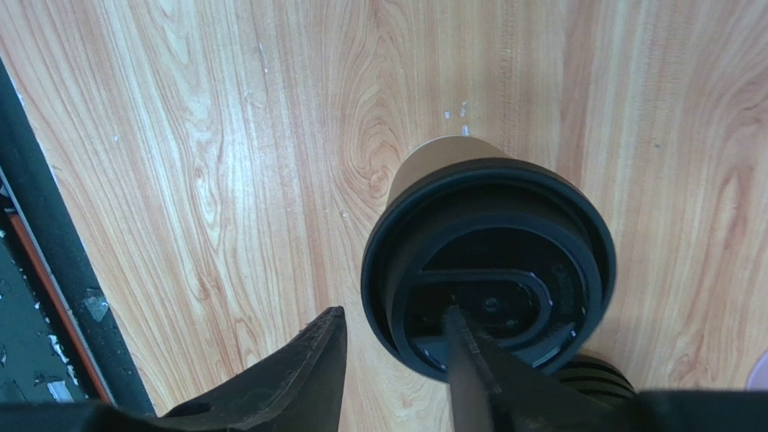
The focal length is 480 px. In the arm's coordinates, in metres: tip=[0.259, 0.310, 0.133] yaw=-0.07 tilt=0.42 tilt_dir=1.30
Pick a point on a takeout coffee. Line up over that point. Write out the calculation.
Takeout coffee: pixel (505, 238)
Spot straight below the gripper: (393, 313)
Error right in the image ≈ 0.034 m
Error up in the image ≈ 0.025 m
Image right, in the arm's axes = (cos(yaw), sin(yaw)) = (cos(-0.07), sin(-0.07)) = (0.998, -0.070)
Image up, in the arm's axes = (-sin(yaw), cos(yaw)) = (0.070, 0.998)
Move = error right · image right + error up · image up = 0.034 · (0.998, -0.070) + 0.025 · (0.070, 0.998) = (0.036, 0.023) m
Goal = tip + move = (0.259, 0.310) + (0.036, 0.023) = (0.295, 0.333) m
Length of the move = √(0.036² + 0.023²) = 0.043 m
Lined up already (within 0.02 m)? 0.043 ≥ 0.02, so no
